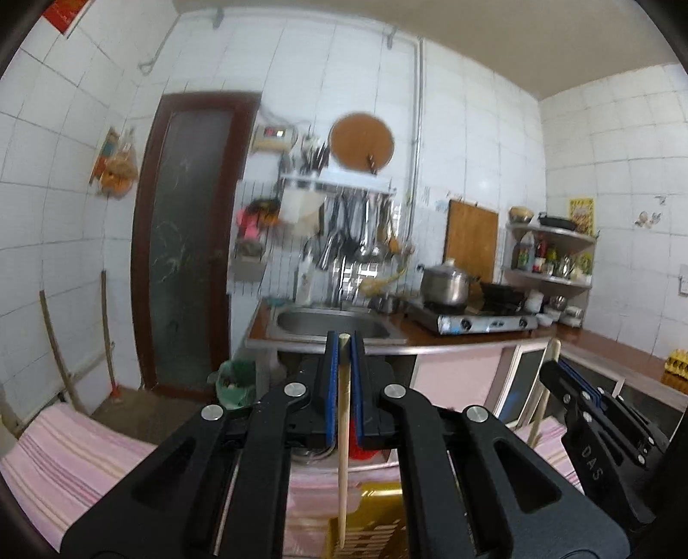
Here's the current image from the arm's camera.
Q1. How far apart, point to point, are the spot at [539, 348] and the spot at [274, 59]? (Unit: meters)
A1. Approx. 2.261 m.

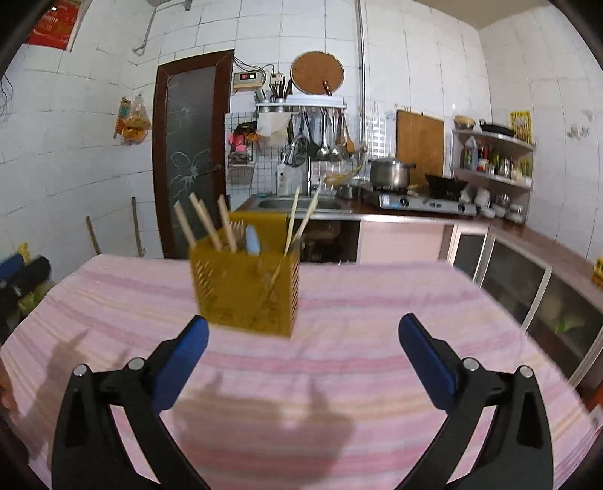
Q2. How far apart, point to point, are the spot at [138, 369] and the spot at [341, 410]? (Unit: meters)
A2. Approx. 0.230 m.

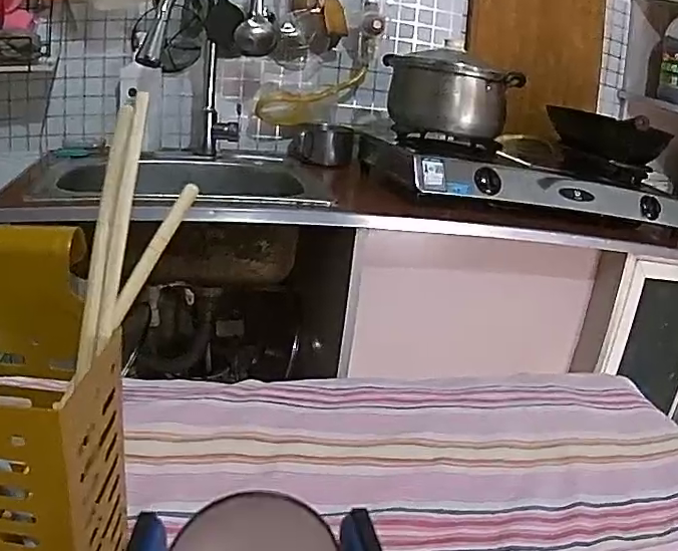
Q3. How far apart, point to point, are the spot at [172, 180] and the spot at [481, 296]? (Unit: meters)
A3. Approx. 0.625 m.

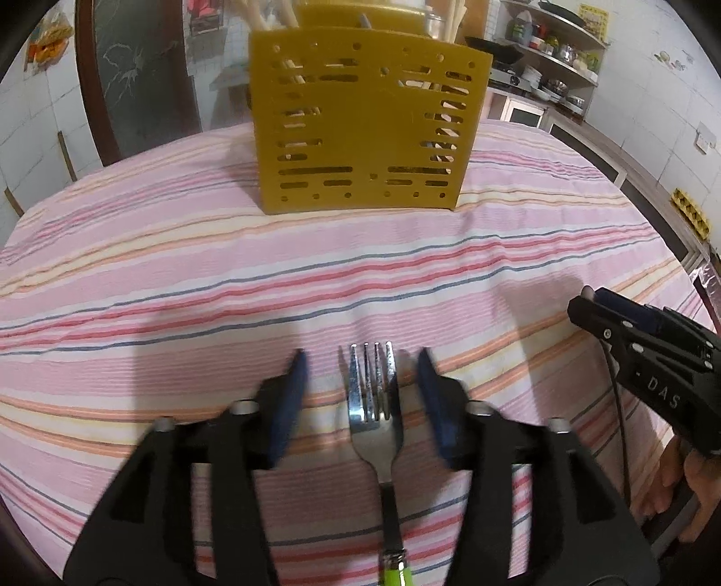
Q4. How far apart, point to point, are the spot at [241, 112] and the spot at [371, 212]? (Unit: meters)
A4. Approx. 0.969 m.

